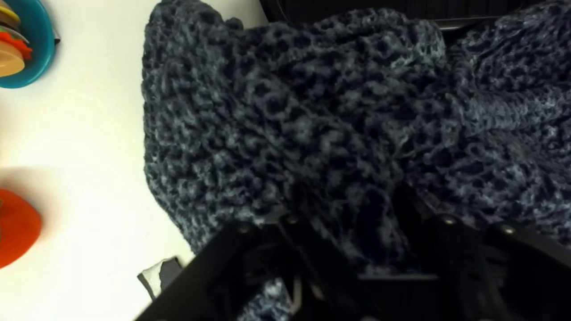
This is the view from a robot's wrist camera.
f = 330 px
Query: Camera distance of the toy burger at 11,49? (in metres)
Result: About 0.281 m from the camera.
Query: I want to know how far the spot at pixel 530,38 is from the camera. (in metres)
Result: I'd say 0.262 m.
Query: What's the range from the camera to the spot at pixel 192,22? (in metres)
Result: Depth: 0.177 m.
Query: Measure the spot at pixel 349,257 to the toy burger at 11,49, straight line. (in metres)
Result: The distance is about 0.329 m.
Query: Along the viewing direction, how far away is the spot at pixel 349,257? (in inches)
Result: Maybe 5.4 in.
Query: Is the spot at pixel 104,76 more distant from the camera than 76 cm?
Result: No
